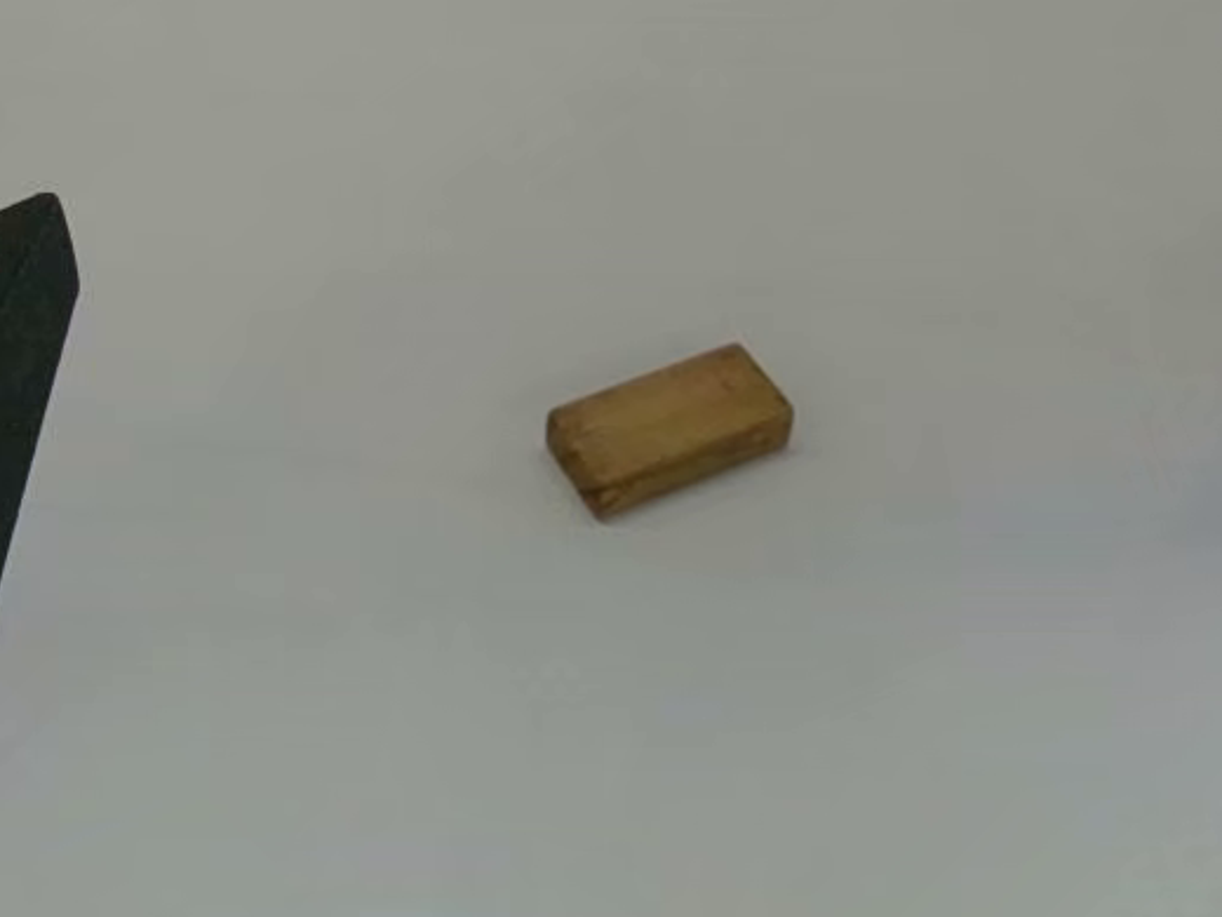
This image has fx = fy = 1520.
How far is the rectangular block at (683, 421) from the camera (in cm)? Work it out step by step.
Actual span ≈ 6.2 cm
Opposite edges: (565, 470), (774, 384)
Span in pixels = √((774 - 565)² + (470 - 384)²) = 226 px
Distance = focal length × actual span / span in pixels = 1520 × 6.2 / 226 = 41.7 cm
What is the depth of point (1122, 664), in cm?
36.3
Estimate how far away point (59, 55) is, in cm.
57.2
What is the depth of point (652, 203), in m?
0.50
